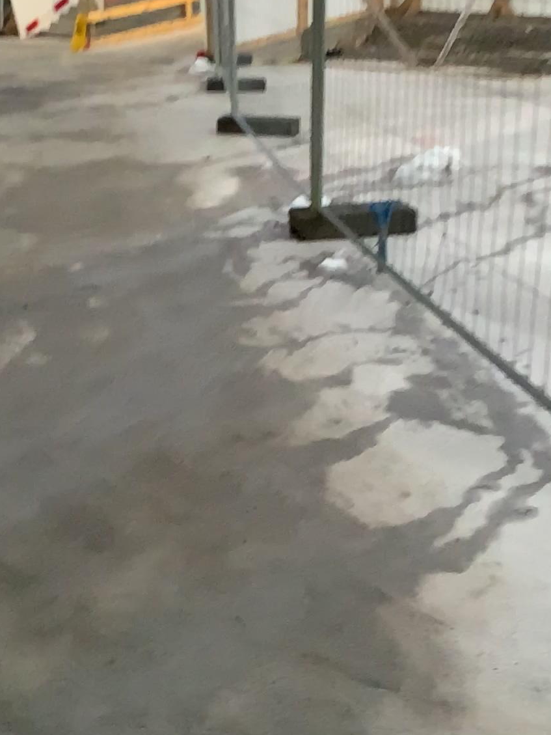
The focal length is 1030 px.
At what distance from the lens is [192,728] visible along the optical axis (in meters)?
2.13

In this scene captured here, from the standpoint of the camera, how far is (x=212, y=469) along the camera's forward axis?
123 inches

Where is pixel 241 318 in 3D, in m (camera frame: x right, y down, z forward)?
(-0.14, -0.20, 4.28)

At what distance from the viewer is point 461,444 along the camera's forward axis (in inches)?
128

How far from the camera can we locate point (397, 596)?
8.28 feet

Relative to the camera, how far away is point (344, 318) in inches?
168

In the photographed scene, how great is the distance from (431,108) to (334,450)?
1450mm

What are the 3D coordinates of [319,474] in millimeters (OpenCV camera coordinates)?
(131, 314, 3101)

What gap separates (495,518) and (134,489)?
1014 mm

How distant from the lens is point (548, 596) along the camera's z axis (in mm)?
2503

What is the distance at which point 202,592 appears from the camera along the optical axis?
8.39 ft

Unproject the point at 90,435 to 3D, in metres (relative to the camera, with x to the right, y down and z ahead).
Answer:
(-0.58, 0.21, 3.33)

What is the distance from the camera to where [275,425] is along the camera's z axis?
134 inches

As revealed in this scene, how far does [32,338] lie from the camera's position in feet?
13.5
